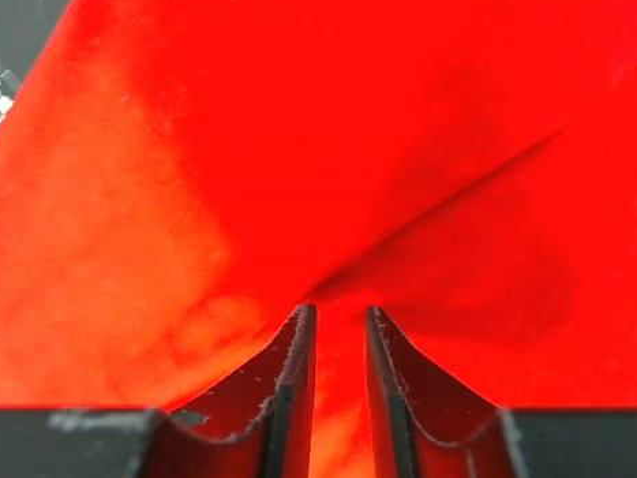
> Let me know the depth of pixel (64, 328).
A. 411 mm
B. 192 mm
B. 192 mm
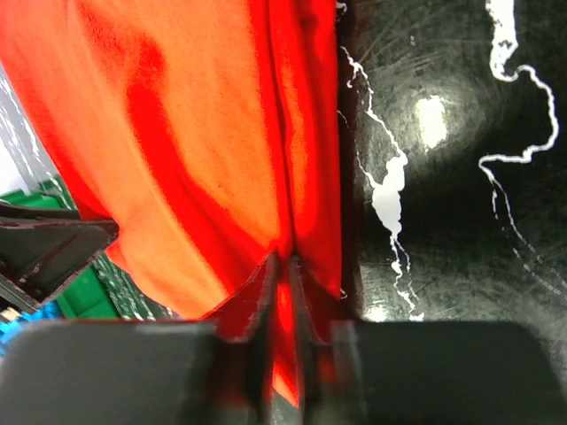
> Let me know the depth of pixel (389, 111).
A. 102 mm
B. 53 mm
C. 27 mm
A. 102 mm
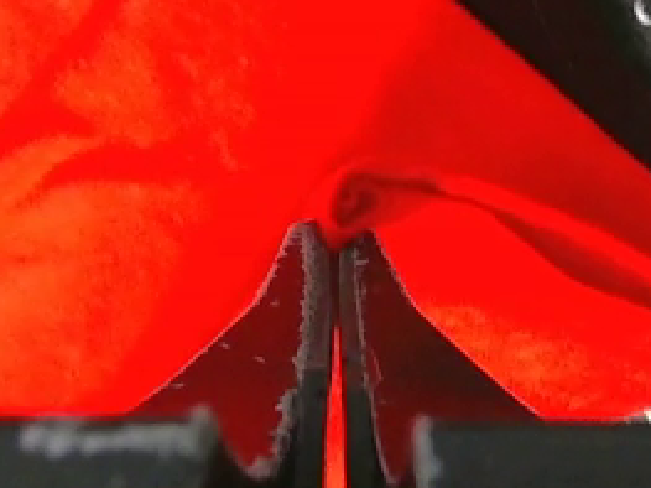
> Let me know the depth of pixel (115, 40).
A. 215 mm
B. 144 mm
A. 215 mm
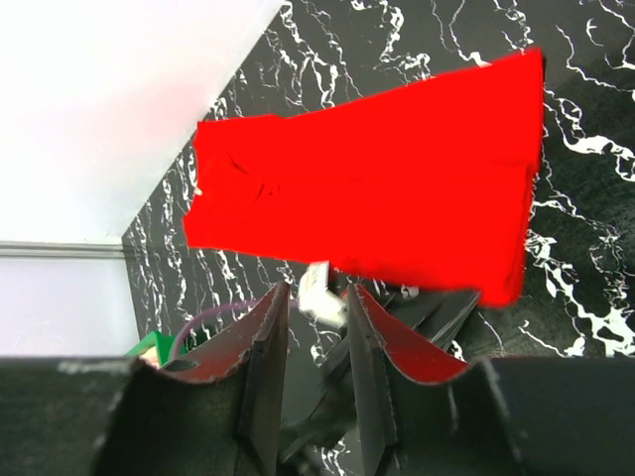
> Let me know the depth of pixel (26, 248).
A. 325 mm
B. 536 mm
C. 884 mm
C. 884 mm
